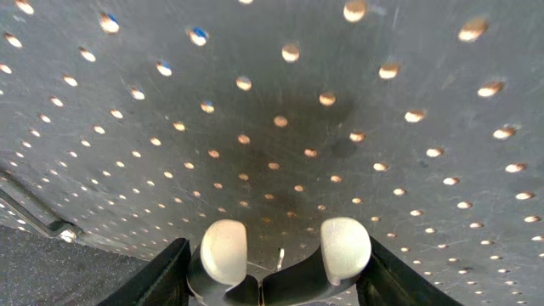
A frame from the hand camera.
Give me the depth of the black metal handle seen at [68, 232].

239 mm

